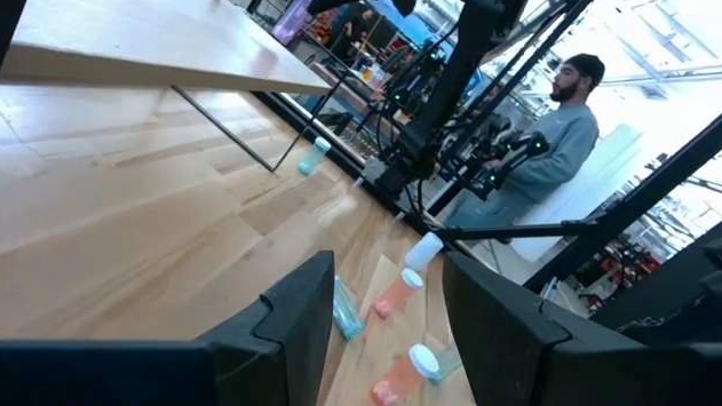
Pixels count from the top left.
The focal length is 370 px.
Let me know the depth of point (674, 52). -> around 3531 millimeters
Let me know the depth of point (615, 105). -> around 3743 millimeters
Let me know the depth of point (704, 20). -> around 3330 millimeters
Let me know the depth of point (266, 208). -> around 448 millimeters
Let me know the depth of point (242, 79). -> around 273 millimeters
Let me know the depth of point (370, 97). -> around 1962 millimeters
